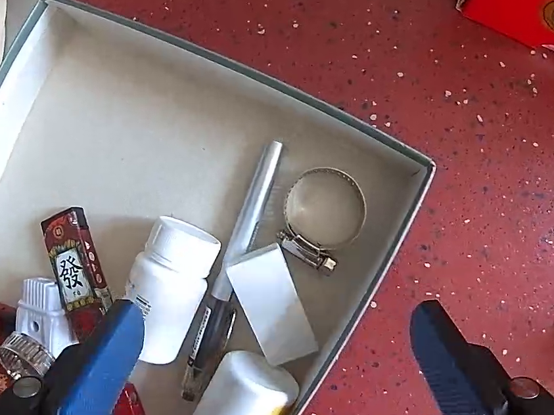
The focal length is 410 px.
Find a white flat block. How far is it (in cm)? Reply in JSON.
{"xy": [273, 303], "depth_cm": 16.4}
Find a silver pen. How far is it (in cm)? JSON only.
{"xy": [253, 201], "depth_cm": 17.5}
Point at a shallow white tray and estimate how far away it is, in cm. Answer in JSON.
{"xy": [207, 56], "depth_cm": 16.0}
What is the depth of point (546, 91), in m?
0.172
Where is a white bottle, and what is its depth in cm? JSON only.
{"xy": [171, 289], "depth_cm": 15.3}
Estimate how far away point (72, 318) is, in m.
0.178
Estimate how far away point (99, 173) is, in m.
0.194
